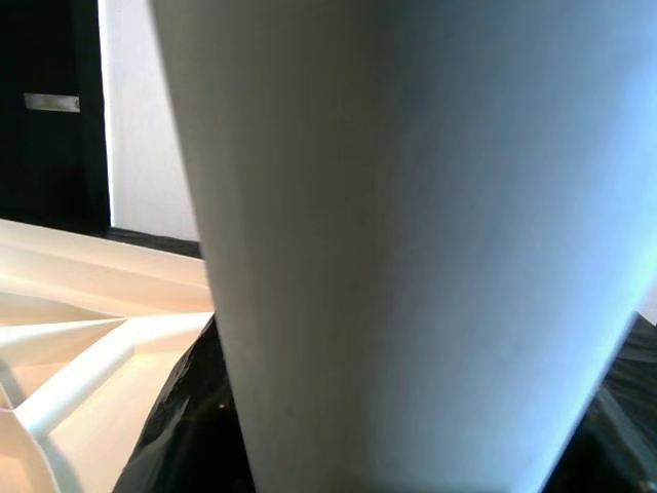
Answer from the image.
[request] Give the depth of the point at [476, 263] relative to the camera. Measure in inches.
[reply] 1.8
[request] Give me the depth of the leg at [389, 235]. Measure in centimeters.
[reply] 4.5
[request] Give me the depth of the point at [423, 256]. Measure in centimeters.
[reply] 4.6
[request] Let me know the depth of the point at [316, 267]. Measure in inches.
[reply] 1.9
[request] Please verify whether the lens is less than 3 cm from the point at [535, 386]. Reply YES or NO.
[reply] NO
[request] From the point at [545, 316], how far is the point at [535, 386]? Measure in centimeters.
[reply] 1.1
